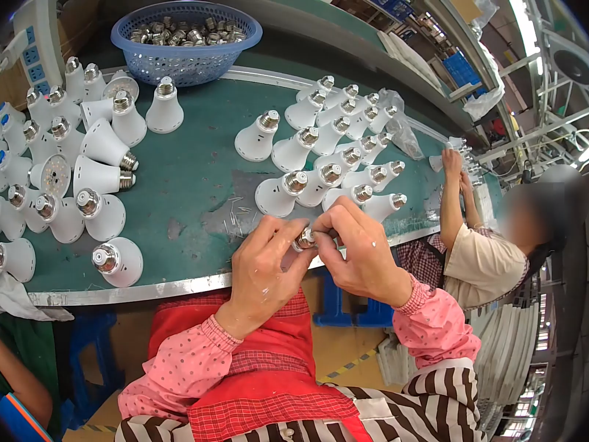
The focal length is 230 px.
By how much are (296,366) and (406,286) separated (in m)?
0.271

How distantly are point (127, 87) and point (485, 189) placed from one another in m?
1.635

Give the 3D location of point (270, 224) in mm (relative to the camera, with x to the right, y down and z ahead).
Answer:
(-28, 4, 262)

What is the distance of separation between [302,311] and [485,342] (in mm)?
1223

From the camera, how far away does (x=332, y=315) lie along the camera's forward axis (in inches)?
42.57

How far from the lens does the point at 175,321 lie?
13.92 inches

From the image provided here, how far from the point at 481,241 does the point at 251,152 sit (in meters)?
0.600

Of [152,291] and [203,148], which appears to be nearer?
[152,291]

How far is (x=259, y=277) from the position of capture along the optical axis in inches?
9.23

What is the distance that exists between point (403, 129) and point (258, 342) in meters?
0.657

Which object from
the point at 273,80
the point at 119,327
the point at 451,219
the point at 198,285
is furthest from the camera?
the point at 119,327

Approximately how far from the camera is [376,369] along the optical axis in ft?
4.353

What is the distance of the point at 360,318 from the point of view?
3.089 ft

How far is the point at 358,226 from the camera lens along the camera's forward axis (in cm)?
22.5

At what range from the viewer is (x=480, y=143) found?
1.842m

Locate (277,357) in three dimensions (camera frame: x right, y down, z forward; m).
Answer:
(-0.029, 0.248, 0.357)

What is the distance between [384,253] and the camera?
22.5cm

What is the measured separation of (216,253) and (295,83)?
414 mm

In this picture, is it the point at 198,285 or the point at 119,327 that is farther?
the point at 119,327

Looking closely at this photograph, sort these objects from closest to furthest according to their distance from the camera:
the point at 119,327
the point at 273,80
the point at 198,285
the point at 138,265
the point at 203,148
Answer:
the point at 138,265 → the point at 198,285 → the point at 203,148 → the point at 273,80 → the point at 119,327

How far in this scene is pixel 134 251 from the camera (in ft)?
0.777

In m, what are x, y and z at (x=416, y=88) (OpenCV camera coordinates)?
(0.563, -0.610, 0.794)

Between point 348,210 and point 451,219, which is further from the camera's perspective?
point 451,219
